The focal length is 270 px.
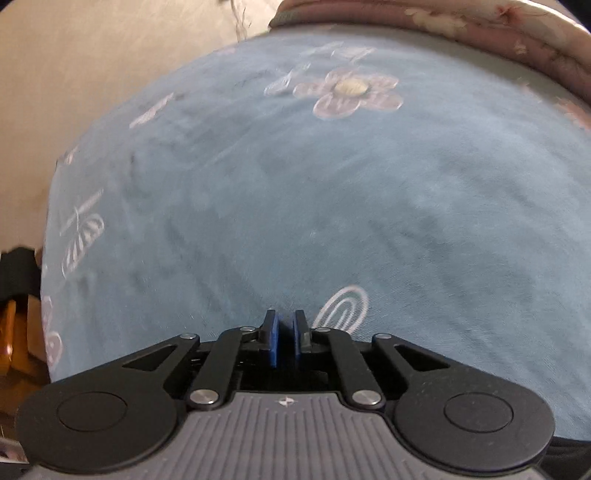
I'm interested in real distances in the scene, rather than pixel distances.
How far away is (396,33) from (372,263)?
72.3cm

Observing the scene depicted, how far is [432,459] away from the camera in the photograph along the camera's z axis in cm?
3.7

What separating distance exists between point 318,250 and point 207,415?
171 millimetres

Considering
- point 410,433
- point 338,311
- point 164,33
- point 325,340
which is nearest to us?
point 410,433

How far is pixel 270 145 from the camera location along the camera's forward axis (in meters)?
0.30

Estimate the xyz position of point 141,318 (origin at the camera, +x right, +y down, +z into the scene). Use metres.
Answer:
(-0.135, 0.057, 0.219)

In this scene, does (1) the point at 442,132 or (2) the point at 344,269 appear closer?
(2) the point at 344,269

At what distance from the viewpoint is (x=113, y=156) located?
0.43 meters

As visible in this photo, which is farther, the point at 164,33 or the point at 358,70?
the point at 164,33

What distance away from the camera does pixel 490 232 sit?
185 mm

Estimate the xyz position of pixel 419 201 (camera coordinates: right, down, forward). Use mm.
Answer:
(111, -47, 217)

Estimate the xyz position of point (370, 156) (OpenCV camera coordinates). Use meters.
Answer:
(0.081, -0.101, 0.259)

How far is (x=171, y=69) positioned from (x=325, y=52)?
1091 mm

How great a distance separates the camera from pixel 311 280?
201 millimetres

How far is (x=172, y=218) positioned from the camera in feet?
0.92

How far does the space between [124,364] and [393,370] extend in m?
0.08

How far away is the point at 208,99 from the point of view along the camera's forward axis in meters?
0.45

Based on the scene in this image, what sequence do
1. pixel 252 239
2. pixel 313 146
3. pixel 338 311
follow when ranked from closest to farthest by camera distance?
pixel 338 311 < pixel 252 239 < pixel 313 146

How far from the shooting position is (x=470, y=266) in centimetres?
17.6

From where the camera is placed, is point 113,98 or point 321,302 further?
point 113,98

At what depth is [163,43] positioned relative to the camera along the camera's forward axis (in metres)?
0.98

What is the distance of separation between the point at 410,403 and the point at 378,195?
0.664 ft

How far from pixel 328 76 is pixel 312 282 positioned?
37.9 centimetres
